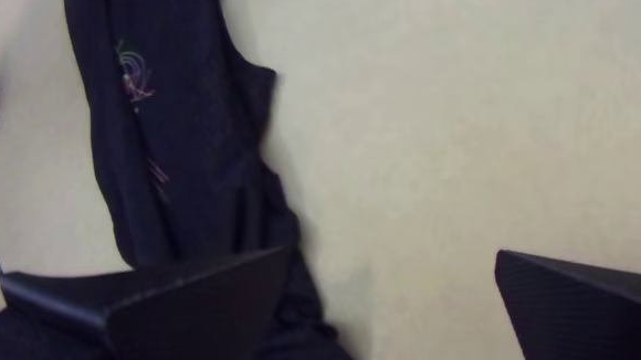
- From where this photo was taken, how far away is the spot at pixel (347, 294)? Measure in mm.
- 242 mm
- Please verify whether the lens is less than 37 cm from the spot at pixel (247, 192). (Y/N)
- Y
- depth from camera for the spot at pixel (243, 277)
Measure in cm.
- 8.8 cm
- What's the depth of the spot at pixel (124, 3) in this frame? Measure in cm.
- 28.5 cm
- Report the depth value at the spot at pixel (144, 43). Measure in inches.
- 10.8 in
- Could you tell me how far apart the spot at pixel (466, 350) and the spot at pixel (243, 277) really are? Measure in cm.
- 19.5 cm
